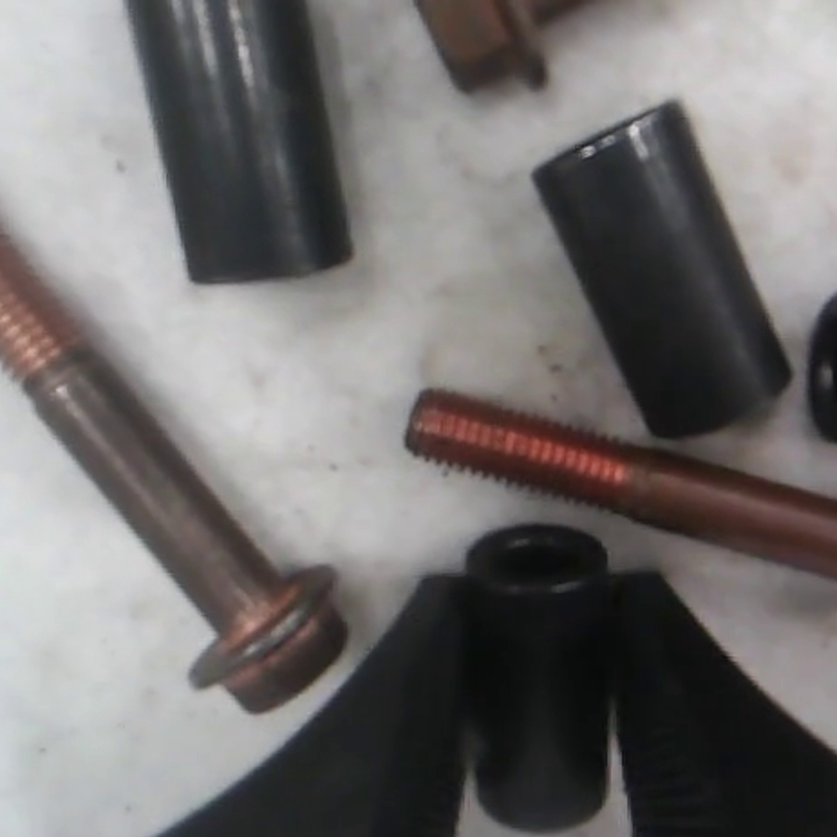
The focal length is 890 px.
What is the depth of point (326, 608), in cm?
10.9
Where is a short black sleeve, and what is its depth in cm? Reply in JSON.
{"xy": [539, 678], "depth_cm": 10.3}
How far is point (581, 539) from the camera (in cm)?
11.1
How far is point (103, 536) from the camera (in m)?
0.116
